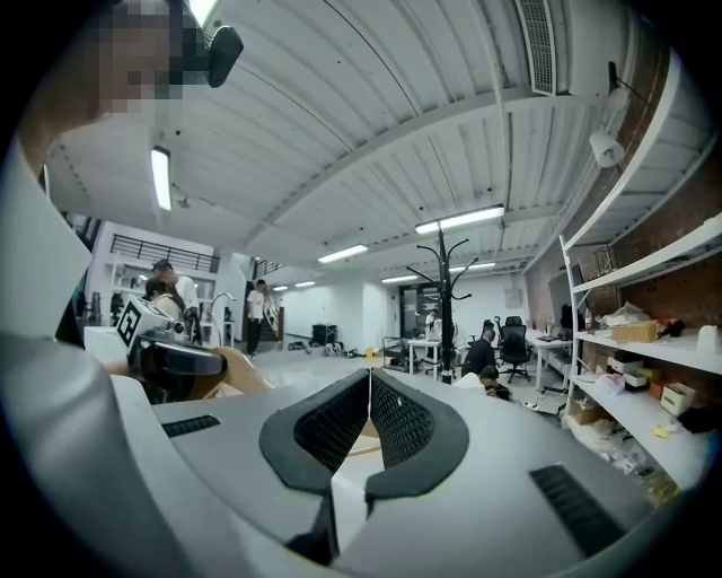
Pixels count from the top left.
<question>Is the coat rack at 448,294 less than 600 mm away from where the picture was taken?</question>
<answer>No</answer>
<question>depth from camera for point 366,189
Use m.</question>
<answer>2.071 m</answer>
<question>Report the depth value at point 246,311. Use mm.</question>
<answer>4922 mm</answer>
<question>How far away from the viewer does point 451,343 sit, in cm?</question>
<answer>77.0 cm</answer>
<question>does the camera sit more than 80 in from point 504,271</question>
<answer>Yes</answer>
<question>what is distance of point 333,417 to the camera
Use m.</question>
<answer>0.072 m</answer>
